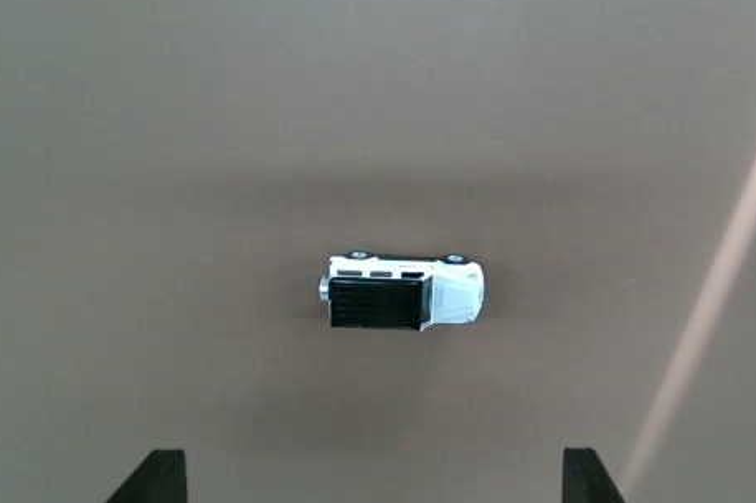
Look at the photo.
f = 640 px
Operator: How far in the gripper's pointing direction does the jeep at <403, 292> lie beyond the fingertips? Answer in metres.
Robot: 0.326m
